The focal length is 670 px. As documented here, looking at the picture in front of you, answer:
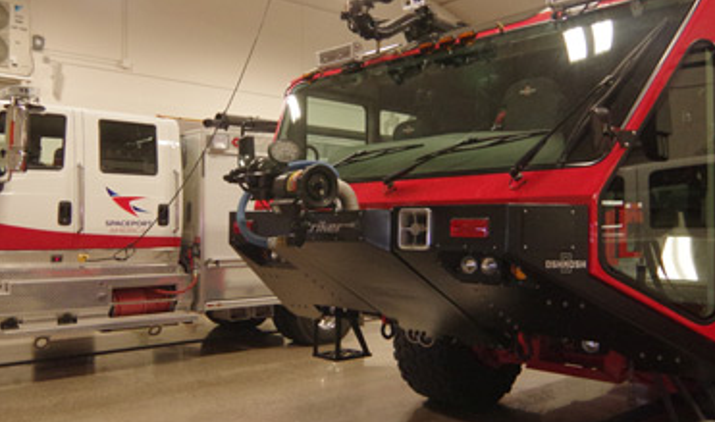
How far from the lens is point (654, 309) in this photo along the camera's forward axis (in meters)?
2.46

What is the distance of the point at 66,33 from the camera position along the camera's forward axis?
973 cm

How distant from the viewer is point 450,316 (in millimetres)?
2960

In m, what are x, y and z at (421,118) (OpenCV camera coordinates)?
(0.32, -0.48, 3.50)

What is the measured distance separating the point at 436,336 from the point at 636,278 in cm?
103

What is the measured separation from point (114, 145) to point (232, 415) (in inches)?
107

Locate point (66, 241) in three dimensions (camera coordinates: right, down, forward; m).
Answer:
(-2.46, 0.26, 5.53)

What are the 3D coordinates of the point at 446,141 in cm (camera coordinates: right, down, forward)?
(41, -33, 317)

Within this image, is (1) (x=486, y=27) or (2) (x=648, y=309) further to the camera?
(1) (x=486, y=27)

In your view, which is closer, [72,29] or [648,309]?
[648,309]

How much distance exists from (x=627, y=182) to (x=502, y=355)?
1.50m

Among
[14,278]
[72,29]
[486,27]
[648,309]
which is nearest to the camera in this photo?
[648,309]

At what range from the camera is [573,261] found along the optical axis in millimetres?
2305

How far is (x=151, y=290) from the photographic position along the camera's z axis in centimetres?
606

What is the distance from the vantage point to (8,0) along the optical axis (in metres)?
9.02

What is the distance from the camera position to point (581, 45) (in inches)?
115

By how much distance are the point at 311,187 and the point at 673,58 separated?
1.44 meters

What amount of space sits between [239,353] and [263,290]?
26.3 inches

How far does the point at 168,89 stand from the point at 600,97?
9459 millimetres

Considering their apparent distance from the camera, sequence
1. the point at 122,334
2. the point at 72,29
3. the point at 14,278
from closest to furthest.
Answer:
the point at 14,278, the point at 122,334, the point at 72,29

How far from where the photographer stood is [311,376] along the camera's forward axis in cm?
570

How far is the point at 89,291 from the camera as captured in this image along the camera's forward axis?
18.2 feet

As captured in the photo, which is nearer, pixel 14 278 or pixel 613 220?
pixel 613 220
